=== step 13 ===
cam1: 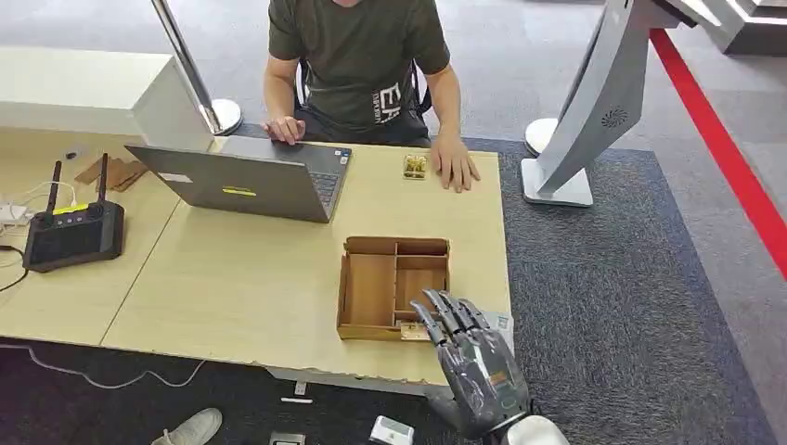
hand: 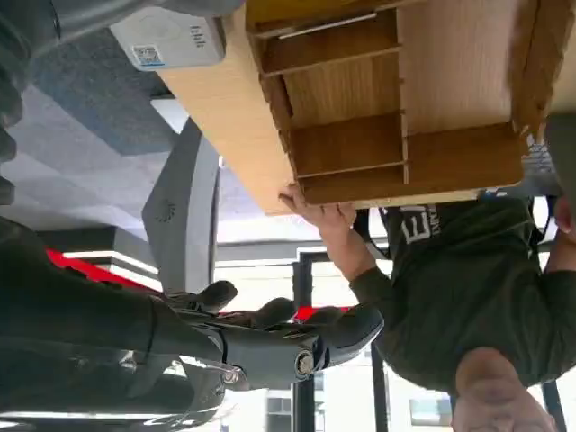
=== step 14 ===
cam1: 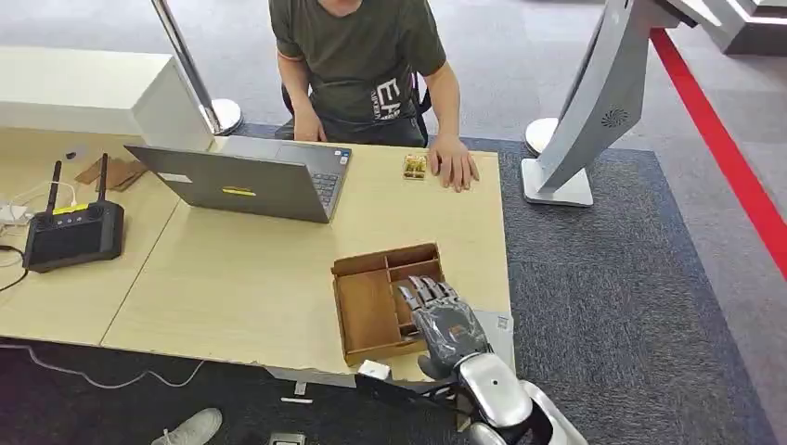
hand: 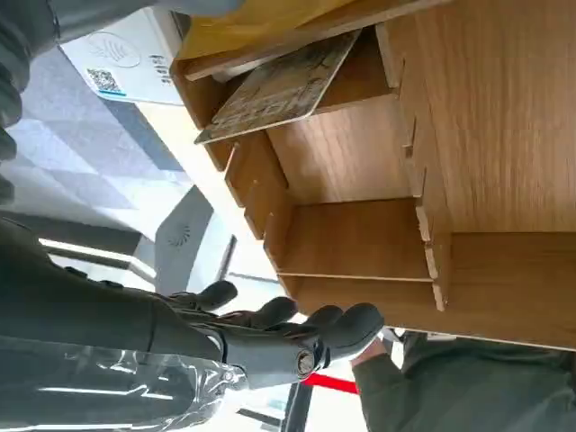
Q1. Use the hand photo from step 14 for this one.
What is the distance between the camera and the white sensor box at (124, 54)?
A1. Its depth is about 233 millimetres.

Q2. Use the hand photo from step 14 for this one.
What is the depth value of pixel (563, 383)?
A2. 797 millimetres.

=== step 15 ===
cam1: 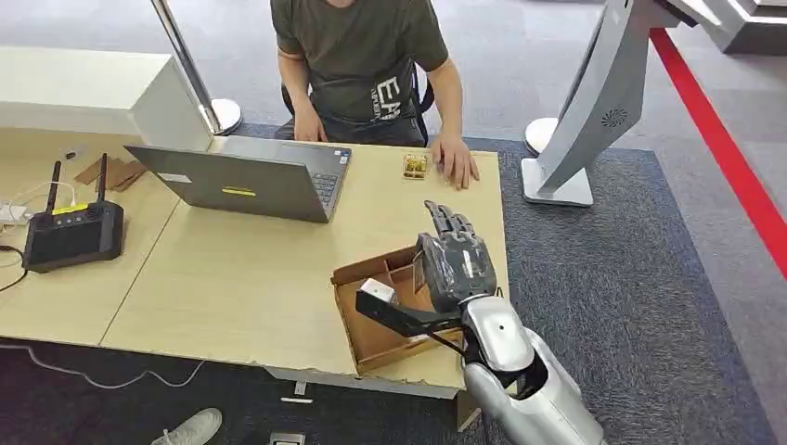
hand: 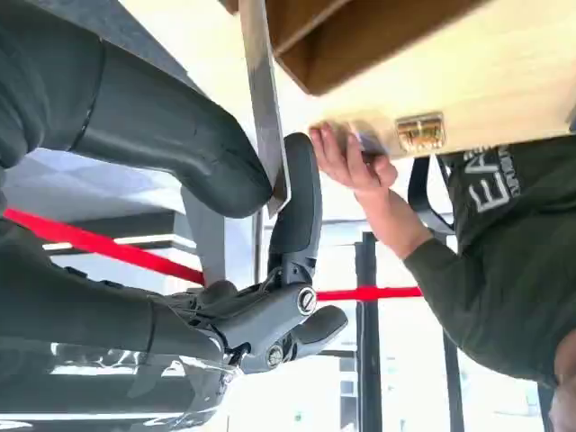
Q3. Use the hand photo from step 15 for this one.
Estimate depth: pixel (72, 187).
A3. Maybe 2862 millimetres.

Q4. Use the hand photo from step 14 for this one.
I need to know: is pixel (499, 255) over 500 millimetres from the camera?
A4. No

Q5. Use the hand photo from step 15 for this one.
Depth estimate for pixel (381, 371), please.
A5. Its depth is about 3178 millimetres.

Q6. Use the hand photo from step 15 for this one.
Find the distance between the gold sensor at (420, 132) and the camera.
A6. Looks like 523 millimetres.

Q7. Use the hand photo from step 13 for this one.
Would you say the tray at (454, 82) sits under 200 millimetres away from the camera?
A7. No

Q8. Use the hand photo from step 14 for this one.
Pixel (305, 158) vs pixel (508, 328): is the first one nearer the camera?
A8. No

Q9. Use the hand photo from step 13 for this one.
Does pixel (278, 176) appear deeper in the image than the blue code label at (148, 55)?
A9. Yes

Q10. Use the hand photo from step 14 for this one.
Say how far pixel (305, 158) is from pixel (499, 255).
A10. About 127 millimetres.

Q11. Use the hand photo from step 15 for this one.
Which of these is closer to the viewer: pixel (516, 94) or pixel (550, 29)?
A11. Pixel (550, 29), by the look of it.

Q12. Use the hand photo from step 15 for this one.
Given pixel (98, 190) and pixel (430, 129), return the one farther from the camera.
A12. Farther: pixel (98, 190)

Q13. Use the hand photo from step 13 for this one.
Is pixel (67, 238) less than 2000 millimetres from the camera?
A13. No

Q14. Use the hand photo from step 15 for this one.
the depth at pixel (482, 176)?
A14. 834 millimetres, roughly.

